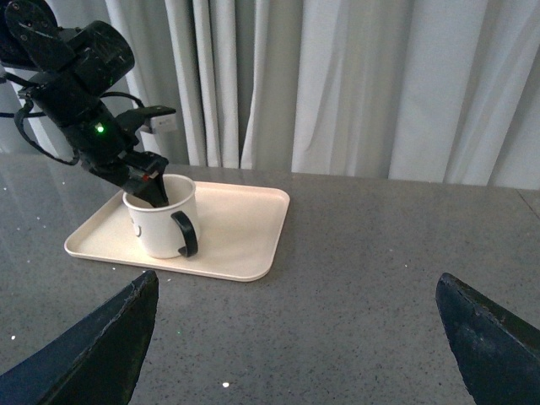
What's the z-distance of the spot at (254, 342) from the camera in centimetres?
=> ~35.6 cm
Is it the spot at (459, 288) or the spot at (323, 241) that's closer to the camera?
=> the spot at (459, 288)
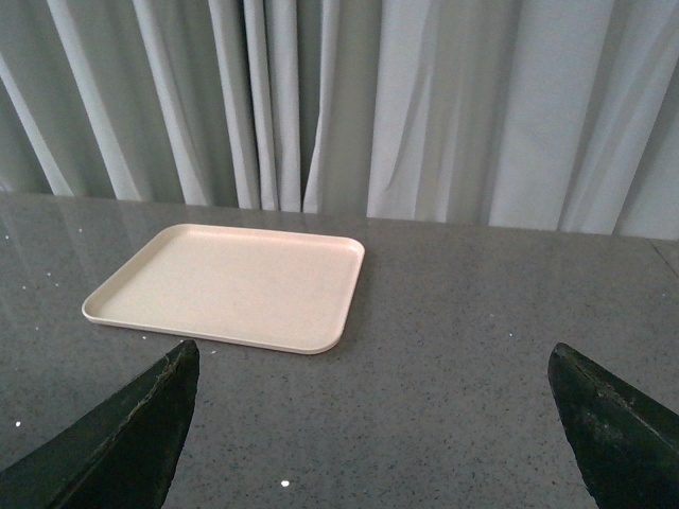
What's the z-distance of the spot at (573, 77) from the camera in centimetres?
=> ~50.6 cm
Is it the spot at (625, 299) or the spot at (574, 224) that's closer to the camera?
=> the spot at (625, 299)
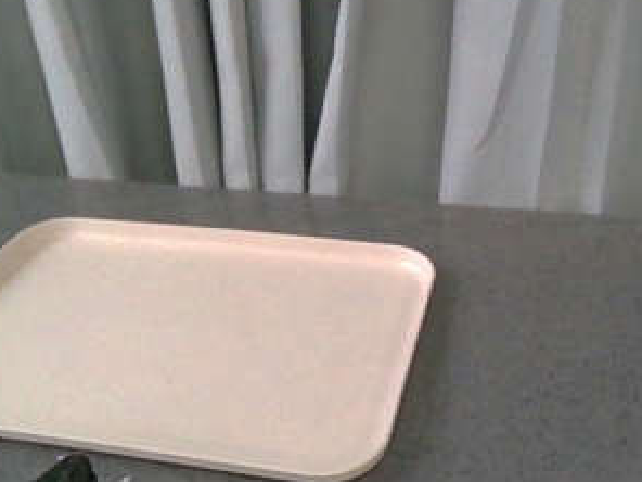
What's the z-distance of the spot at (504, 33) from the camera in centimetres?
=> ~58.6 cm
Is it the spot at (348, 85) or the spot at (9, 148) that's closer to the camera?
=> the spot at (348, 85)
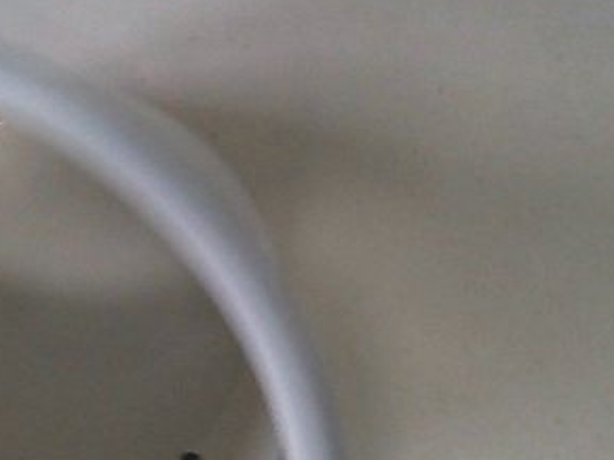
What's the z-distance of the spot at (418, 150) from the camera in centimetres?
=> ~15.4 cm
